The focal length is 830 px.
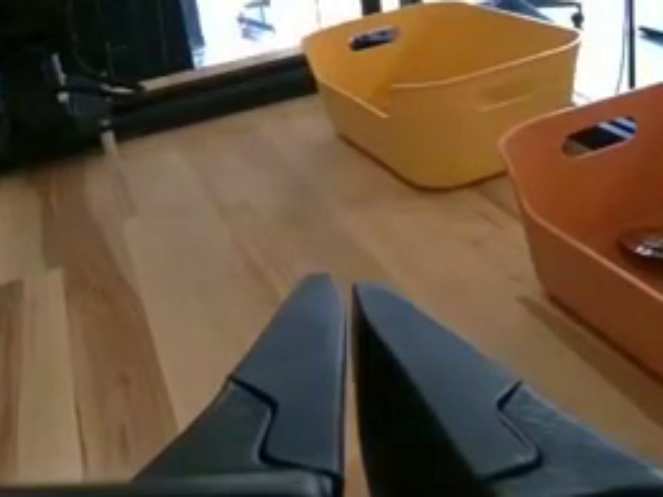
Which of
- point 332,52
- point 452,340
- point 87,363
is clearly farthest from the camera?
point 332,52

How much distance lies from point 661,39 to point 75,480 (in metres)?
3.509

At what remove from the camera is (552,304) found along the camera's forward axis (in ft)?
1.379

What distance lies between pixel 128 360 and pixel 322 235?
0.499ft

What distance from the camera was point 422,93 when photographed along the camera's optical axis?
51.4 cm

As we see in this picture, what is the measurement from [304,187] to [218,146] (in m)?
0.133

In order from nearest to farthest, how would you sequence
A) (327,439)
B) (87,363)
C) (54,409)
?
1. (327,439)
2. (54,409)
3. (87,363)

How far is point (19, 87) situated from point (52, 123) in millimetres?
41

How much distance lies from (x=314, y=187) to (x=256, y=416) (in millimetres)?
523

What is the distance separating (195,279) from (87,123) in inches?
11.31

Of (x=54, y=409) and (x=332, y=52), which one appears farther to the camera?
(x=332, y=52)

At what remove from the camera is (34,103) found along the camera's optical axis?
0.692m

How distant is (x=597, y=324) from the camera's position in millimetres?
385

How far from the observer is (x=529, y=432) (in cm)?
6.8

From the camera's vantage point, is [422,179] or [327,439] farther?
[422,179]

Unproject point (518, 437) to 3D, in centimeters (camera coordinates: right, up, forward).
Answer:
(1.5, -1.5, 6.7)

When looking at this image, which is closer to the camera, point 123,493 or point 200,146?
point 123,493

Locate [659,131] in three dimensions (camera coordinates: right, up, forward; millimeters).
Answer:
(173, 63, 444)

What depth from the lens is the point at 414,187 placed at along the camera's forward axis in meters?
0.565

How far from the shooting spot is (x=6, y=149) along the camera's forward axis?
0.696m

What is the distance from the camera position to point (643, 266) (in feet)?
1.405

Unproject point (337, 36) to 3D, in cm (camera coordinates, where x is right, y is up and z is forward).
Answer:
(0.5, 17.7, 67.9)

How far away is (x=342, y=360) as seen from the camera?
3.18 inches
